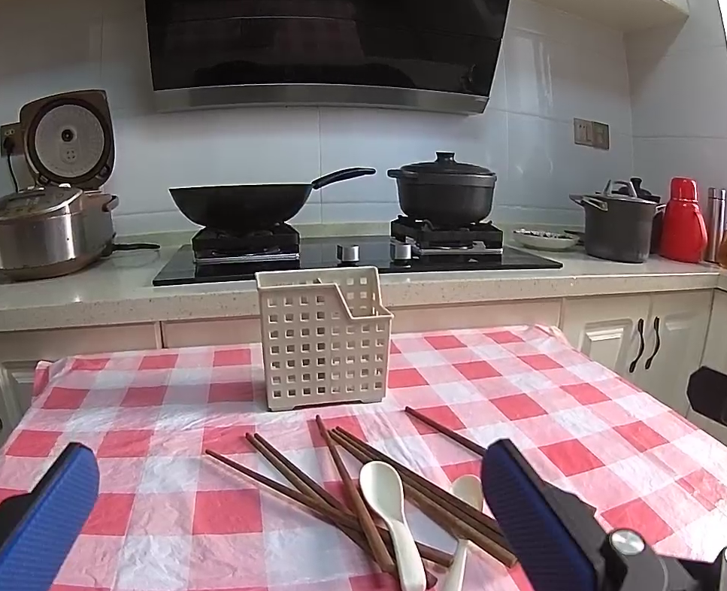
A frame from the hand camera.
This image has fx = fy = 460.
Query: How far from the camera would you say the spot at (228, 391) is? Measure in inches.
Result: Looks like 21.9 in.
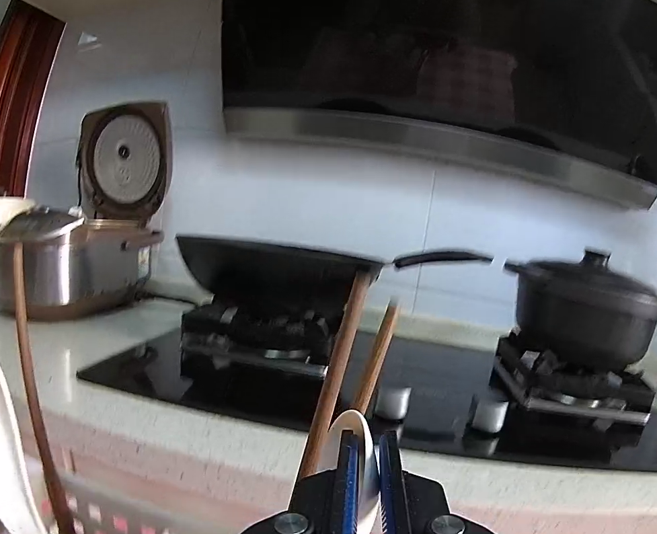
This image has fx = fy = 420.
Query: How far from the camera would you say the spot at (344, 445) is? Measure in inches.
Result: Looks like 4.1 in.
